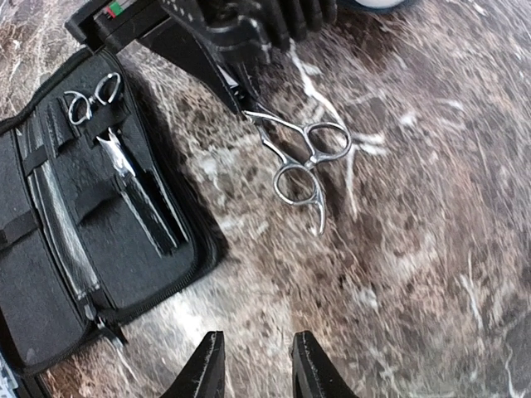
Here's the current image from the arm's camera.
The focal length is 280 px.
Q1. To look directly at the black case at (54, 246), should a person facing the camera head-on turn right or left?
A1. right

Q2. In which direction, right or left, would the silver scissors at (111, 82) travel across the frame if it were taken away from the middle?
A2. left

